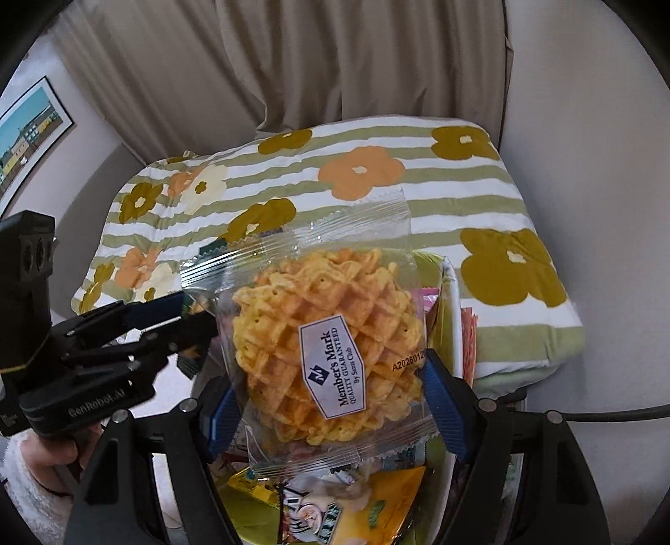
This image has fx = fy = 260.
(1) the depth at the surface at (415, 382) in cm? No need to be exact. Digits only.
Solution: 10
(2) From the camera, how far is the round yellow waffle cracker at (323, 356) in cm? No need to be exact. Digits only.
Solution: 9
(3) Compared with the box at (448, 285), is the surface at (303, 122) closer to the camera?
Solution: no
(4) Estimate depth: the surface at (189, 190). [cm] No need to be exact. Digits only.
Solution: 100
(5) Estimate how far the round yellow waffle cracker at (323, 356) lies from the surface at (415, 382) in the physical scene. [cm] No need to be exact. Digits only.
Solution: 4
(6) Is the surface at (250, 213) less than 61 centimetres out from the lens?
Solution: no
